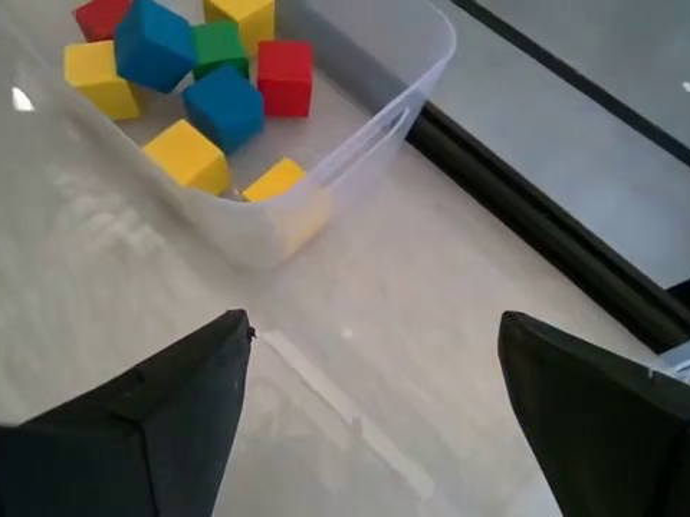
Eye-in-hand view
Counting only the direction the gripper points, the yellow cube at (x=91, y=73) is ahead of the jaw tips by 162 millimetres.
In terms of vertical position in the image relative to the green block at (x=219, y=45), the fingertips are further down.
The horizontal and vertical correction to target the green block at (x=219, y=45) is 70 millimetres to the left and 75 millimetres up.
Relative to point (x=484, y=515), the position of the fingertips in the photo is higher.
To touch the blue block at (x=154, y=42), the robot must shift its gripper 96 millimetres to the left, 74 millimetres up and 154 millimetres forward.
